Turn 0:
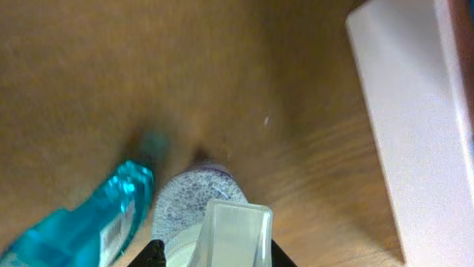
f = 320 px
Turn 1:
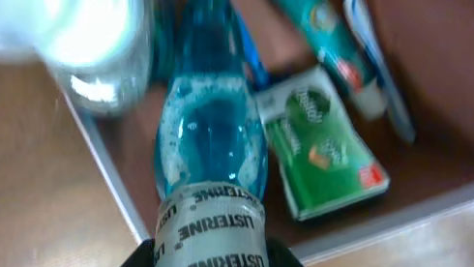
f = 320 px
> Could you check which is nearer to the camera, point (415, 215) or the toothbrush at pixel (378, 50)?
Point (415, 215).
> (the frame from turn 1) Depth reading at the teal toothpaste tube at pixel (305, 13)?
Approx. 21.7 centimeters.
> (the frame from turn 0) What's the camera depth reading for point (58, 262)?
Approx. 11.1 centimeters.
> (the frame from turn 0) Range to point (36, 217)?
Approx. 24.2 centimeters.
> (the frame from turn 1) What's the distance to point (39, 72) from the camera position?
Approx. 22.2 centimeters.
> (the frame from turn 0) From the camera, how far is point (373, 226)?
Approx. 24.1 centimeters.
